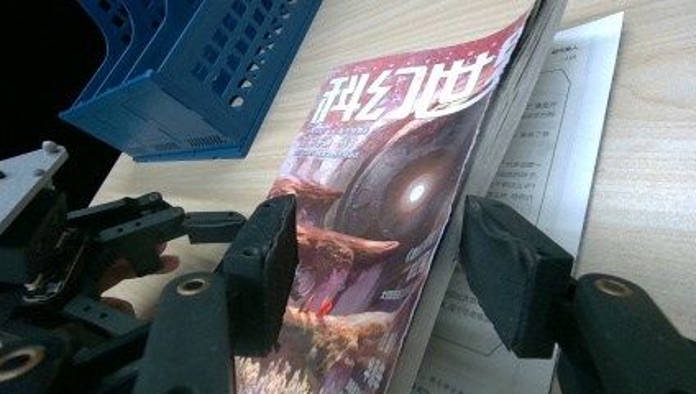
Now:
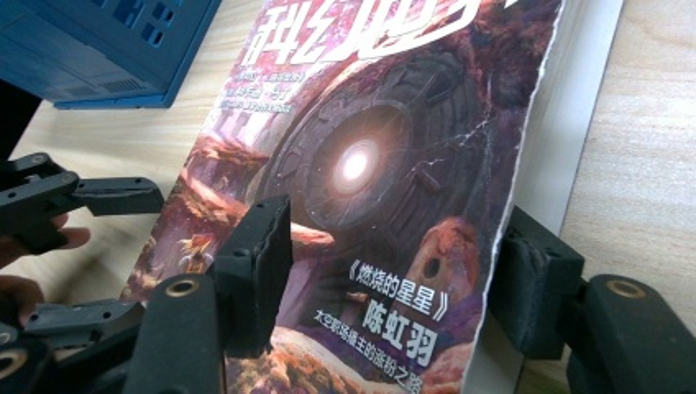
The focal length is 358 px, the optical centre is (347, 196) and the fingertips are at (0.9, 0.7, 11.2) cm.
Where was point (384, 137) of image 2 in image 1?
[438, 170]
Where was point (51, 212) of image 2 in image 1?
[160, 239]
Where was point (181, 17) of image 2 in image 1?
[256, 86]
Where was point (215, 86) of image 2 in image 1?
[286, 139]
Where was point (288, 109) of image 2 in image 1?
[356, 155]
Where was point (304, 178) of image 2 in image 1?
[377, 207]
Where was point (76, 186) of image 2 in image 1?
[183, 218]
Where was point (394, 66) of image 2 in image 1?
[446, 123]
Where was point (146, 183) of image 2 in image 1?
[237, 215]
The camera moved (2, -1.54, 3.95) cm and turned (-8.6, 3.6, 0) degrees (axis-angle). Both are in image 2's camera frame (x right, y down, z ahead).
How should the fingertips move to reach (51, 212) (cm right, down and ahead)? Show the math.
Same point in image 1: (160, 239)
Lens distortion: small
With the camera's turn undone = (160, 239) rotated by (8.6, -3.6, 0) degrees = (132, 186)
Disparity in x = 132 - 51 = 81 px
Pixels from centre = 132 - 347 = -215 px
Depth = (focal length × move right - pixels from centre × move ahead) / disparity = (358 × 2 - (-215) × 3.95) / 81 = (716 - (-849.25)) / 81 = 1565.25 / 81 = 19.3 cm
Right of the camera = (x - centre x) × depth / focal length = (51 - 347) × 19.3 / 358 = -16.0 cm
Down from the camera = (y - centre y) × depth / focal length = (212 - 196) × 19.3 / 358 = 0.9 cm
From the fingertips = (right, down, depth) - fingertips = (-16.0, 0.9, 19.3) - (0.9, 0.7, 11.2) = (-16.9, 0.2, 8.1) cm
Is that point where the fingertips would close? no
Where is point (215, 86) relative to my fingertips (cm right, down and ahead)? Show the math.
Same point in image 1: (286, 139)
Lens distortion: small
With the camera's turn undone = (286, 139) rotated by (8.6, -3.6, 0) degrees = (260, 81)
Disparity in x = 260 - 215 = 45 px
Pixels from centre = 260 - 347 = -87 px
Depth = (focal length × move right - pixels from centre × move ahead) / disparity = (358 × 2 - (-87) × 3.95) / 45 = (716 - (-343.65)) / 45 = 1059.65 / 45 = 23.5 cm
Right of the camera = (x - centre x) × depth / focal length = (215 - 347) × 23.5 / 358 = -8.7 cm
Down from the camera = (y - centre y) × depth / focal length = (86 - 196) × 23.5 / 358 = -7.2 cm
From the fingertips = (right, down, depth) - fingertips = (-8.7, -7.2, 23.5) - (0.9, 0.7, 11.2) = (-9.6, -7.9, 12.3) cm
Is that point where the fingertips would close? no
